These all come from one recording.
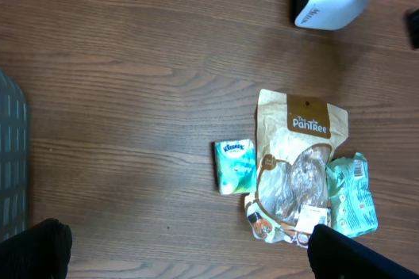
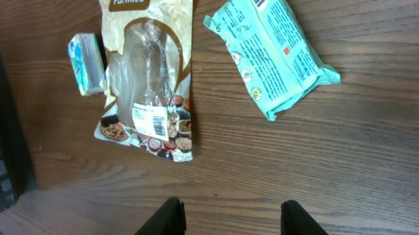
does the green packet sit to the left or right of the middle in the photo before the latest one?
Right
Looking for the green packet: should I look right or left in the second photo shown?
Right
